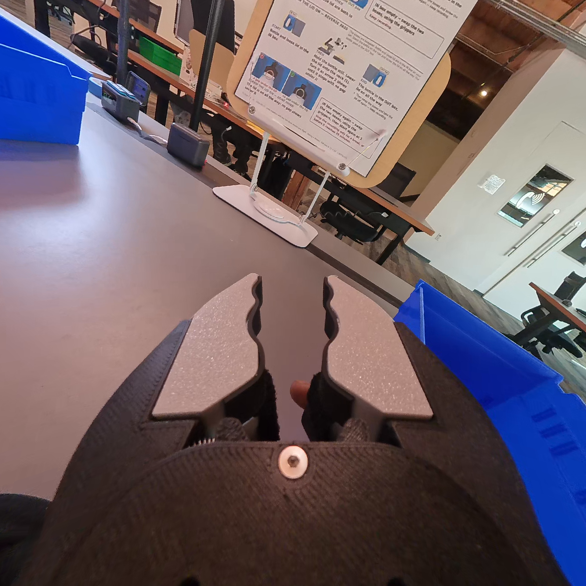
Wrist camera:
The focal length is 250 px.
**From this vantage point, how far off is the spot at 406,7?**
Roughly 37.9 centimeters from the viewpoint.

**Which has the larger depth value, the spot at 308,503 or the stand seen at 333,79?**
The stand seen at 333,79 is the farther one.

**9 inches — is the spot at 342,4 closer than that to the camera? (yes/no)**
no

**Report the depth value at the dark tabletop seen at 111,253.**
Roughly 25.4 centimeters.

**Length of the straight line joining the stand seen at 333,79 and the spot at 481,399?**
Just about 55.9 centimeters.

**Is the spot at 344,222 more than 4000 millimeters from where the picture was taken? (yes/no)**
no

